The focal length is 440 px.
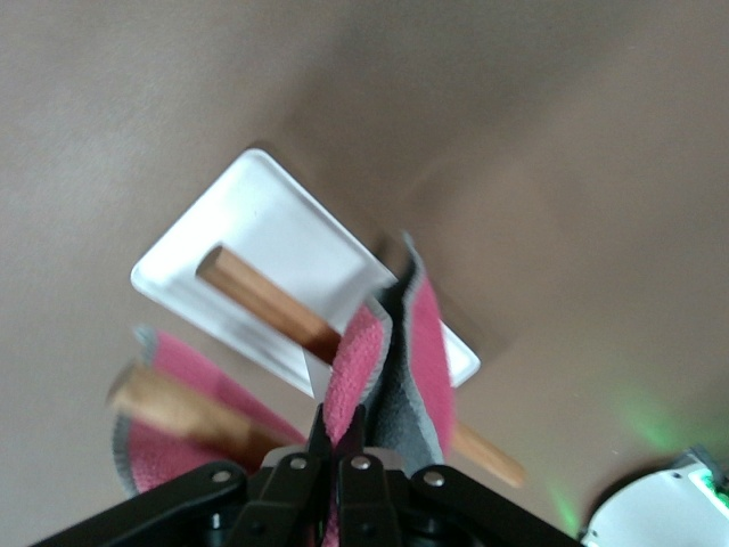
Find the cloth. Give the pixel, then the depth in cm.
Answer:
(393, 348), 18.4 cm

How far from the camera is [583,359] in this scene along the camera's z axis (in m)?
0.395

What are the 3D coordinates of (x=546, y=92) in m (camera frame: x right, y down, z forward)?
(0.106, -0.111, 0.262)

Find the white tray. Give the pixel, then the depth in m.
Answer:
(263,234), 0.254 m

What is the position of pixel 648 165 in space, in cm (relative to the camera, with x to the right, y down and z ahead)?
(19.7, -7.9, 30.8)

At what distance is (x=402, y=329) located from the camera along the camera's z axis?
18.6 centimetres

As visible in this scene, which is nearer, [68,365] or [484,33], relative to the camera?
[484,33]

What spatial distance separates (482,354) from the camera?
1.174ft

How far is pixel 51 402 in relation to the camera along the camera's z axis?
27.8 cm

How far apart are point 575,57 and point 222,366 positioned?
11.53 inches

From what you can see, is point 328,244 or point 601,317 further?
point 601,317

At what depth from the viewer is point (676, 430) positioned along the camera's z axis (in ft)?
1.641

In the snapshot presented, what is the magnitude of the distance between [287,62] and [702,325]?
0.435m

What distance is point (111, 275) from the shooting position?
0.814ft

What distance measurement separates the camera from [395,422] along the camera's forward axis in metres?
0.171

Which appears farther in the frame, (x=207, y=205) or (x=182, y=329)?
(x=182, y=329)

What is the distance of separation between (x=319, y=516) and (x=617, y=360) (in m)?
0.381

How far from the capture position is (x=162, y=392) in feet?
0.474

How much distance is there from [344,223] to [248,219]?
57 millimetres
